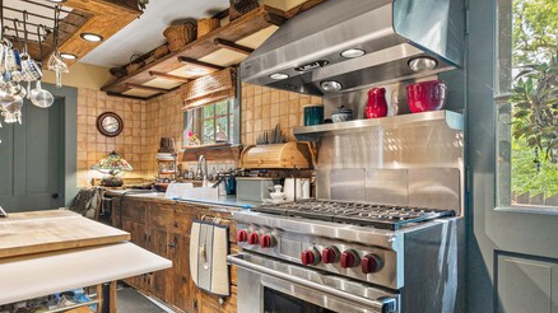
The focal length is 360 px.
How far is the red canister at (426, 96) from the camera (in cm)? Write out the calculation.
Edges: (406, 96), (445, 96)
Real size ~ 20.8 cm
Size in pixels = 445 - 406 = 39 px
Distance from the camera = focal length * real size / size in pixels = 360 * 20.8 / 39 = 192.0 cm
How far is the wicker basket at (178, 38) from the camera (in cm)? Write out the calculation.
Edges: (163, 34), (197, 34)
Real size ~ 30.2 cm
Size in pixels = 197 - 163 = 34 px
Distance from the camera = focal length * real size / size in pixels = 360 * 30.2 / 34 = 319.8 cm
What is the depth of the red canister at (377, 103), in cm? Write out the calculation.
Edges: (376, 87), (376, 118)
Real size ~ 18.5 cm
Size in pixels = 118 - 87 = 31 px
Distance from the camera = focal length * real size / size in pixels = 360 * 18.5 / 31 = 214.8 cm
